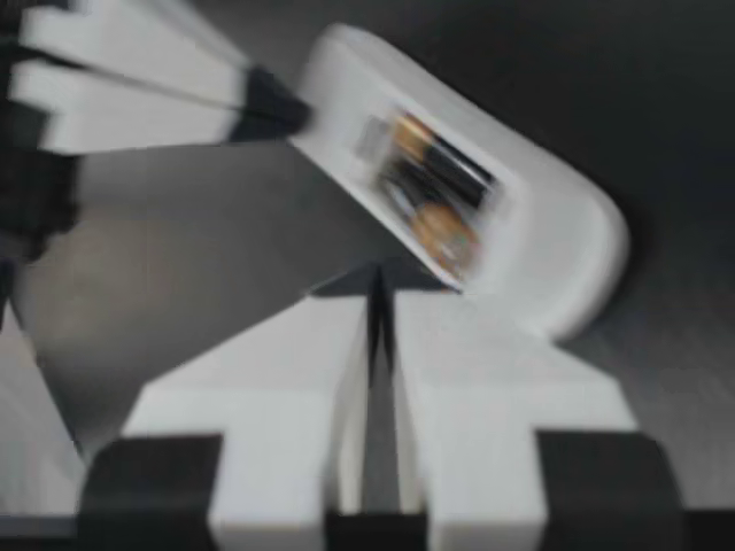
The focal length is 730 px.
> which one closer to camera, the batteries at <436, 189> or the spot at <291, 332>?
spot at <291, 332>
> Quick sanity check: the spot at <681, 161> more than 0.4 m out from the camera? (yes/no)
No
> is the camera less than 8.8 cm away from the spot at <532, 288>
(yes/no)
No
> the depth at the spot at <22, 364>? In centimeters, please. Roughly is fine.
62
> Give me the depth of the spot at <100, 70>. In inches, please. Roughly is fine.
9
